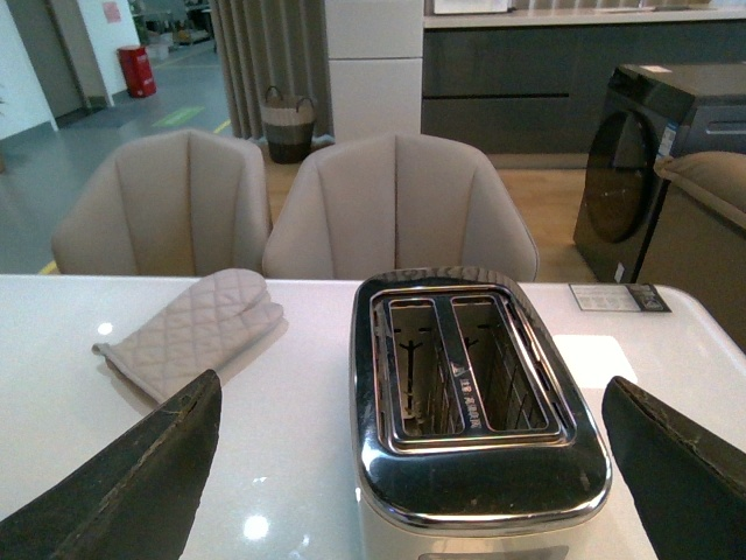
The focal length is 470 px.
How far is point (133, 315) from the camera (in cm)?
71.6
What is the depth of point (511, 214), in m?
0.855
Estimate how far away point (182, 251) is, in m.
1.030
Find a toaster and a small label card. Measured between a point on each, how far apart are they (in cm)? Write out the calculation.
Toaster: at (483, 463), depth ~ 26.7 cm
Small label card: at (638, 298), depth ~ 72.8 cm
Difference in the image plane ~ 36.4 cm
Depth difference = 72.8 - 26.7 = 46.1 cm
Total distance = sqrt(difference in the image plane**2 + depth difference**2) = sqrt(36.4**2 + 46.1**2) = 58.7 cm
